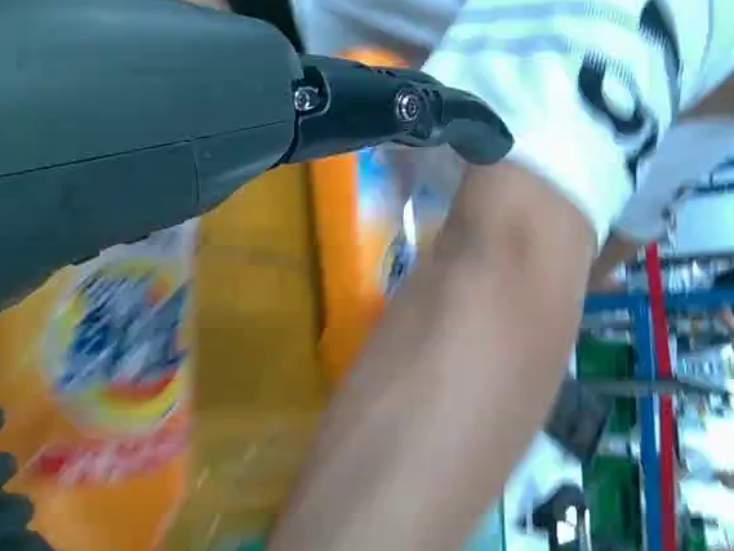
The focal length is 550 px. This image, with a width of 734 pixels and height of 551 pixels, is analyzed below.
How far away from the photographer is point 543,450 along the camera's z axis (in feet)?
3.002

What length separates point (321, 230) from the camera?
0.389 m

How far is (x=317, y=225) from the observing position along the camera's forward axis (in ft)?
1.298

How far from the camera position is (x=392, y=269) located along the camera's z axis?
0.380 m

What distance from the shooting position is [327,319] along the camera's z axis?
1.286ft

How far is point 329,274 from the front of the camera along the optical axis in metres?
0.382

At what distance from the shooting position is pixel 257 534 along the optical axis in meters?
0.339

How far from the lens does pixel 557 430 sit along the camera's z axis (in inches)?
29.01

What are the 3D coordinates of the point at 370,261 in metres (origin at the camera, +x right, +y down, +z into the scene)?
(0.003, -0.009, 0.366)

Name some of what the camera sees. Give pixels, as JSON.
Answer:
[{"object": "blurred bottle label", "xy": [120, 340]}]
